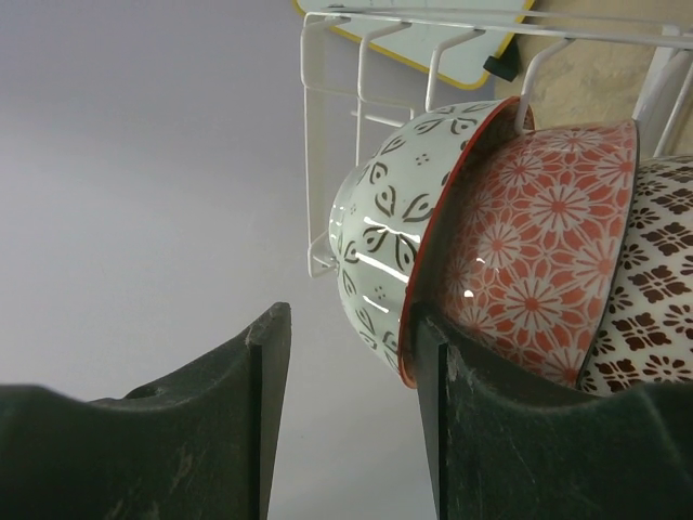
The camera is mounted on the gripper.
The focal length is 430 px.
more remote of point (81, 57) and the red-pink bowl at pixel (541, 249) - Point (81, 57).
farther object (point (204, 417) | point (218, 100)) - Point (218, 100).
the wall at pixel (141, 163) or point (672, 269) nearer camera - Point (672, 269).
